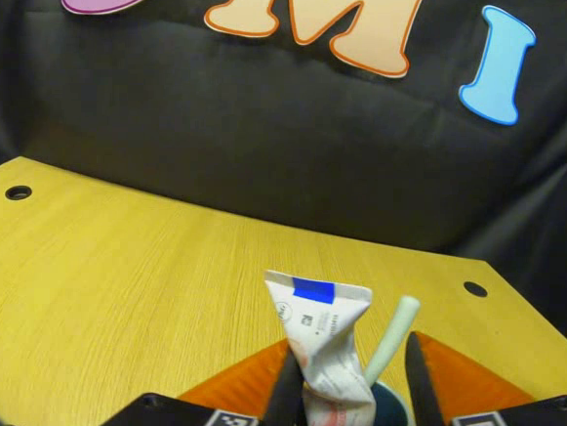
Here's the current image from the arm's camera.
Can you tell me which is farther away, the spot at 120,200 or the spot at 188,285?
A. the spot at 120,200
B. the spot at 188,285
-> A.
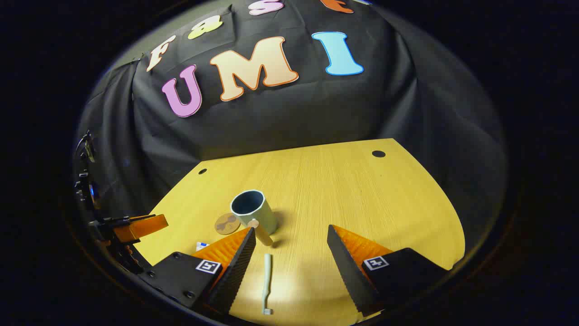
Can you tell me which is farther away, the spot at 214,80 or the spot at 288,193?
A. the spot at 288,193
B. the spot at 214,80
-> B.
